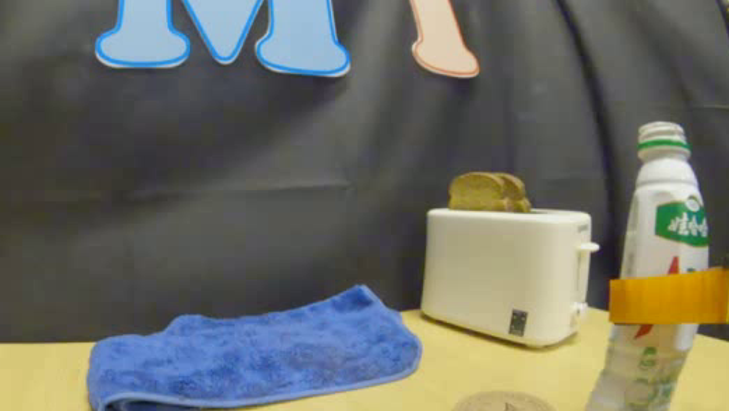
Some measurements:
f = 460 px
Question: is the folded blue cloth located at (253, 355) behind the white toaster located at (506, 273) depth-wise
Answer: No

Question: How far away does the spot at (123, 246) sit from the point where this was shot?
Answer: 0.47 m

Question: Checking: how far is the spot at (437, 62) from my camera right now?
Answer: 0.74 m

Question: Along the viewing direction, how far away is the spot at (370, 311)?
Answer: 0.54 m

